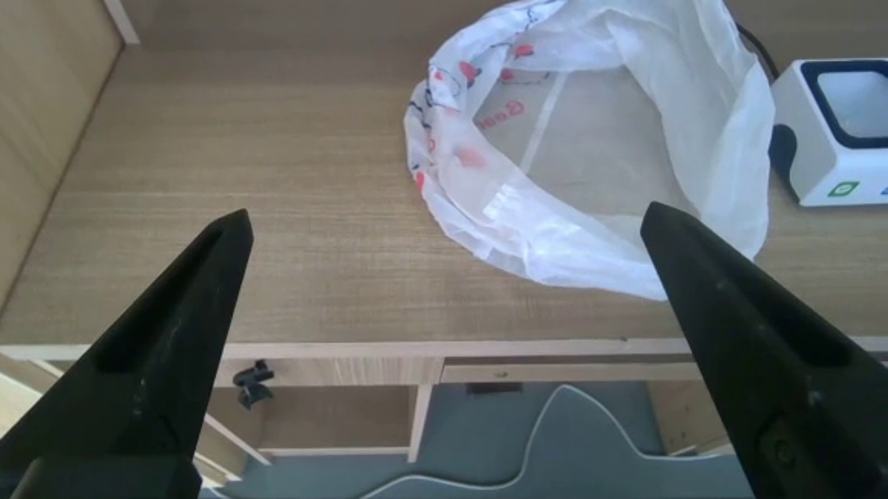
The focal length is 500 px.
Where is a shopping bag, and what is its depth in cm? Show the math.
Position in the image: (718, 114)
Edges: (437, 221), (760, 62)
Apparent span = sqrt((760 - 437)**2 + (221 - 62)**2) = 360 px
Real span ~ 25.5 cm
Depth = focal length * real span / apparent span = 500 * 25.5 / 360 = 35.4 cm
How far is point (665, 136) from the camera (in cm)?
42.9
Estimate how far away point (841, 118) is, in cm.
39.3
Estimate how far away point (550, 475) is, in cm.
94.1
